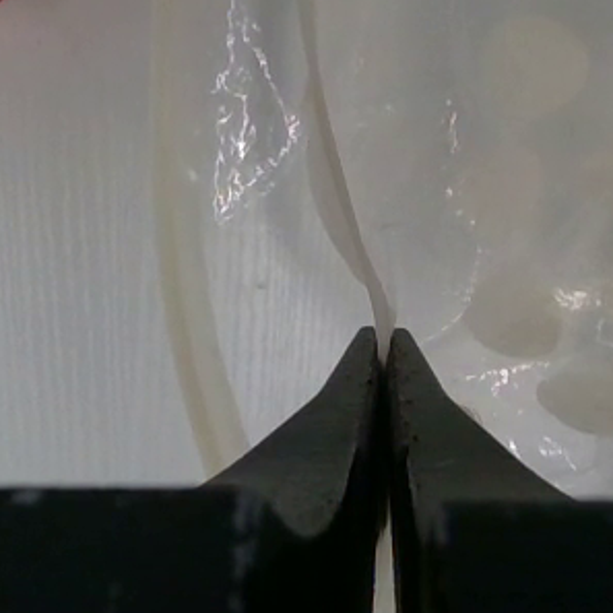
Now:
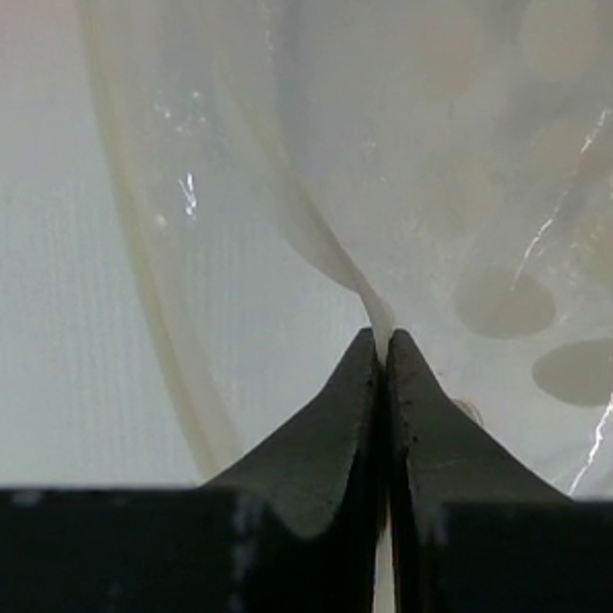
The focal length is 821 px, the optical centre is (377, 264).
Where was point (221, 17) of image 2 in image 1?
[193, 79]
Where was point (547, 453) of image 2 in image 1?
hidden
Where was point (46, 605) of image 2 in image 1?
on the gripper
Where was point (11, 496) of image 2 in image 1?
on the gripper
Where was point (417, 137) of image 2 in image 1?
[389, 211]
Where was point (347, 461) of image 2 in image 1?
on the gripper
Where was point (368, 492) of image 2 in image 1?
on the gripper
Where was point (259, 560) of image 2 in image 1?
on the gripper
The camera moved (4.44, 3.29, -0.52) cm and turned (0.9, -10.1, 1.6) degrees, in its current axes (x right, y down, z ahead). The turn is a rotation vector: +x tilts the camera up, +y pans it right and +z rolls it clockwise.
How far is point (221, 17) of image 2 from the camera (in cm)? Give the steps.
Same point in image 1: (193, 79)
Lens distortion: small
Without the rotation = (193, 79) rotated by (-0.9, 10.1, -1.6) degrees = (336, 100)
Parallax in x = 336 − 221 = 115 px
Pixels from centre = 336 − 377 = -41 px
Depth = (focal length × move right − pixels from centre × move ahead) ÷ parallax = (821 × 4.44 − (-41) × (-0.52)) ÷ 115 = (3645.24 − 21.32) ÷ 115 = 3623.92 ÷ 115 = 31.5 cm
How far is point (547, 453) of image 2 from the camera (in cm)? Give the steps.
Same point in image 1: hidden, so can't triangulate
Depth ≈ 33.0 cm
